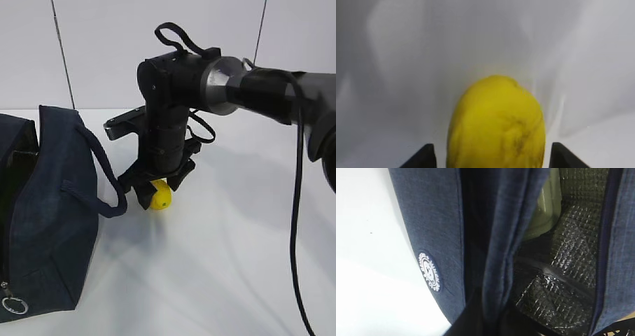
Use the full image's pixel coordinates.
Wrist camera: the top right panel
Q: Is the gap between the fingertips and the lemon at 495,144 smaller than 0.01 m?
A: No
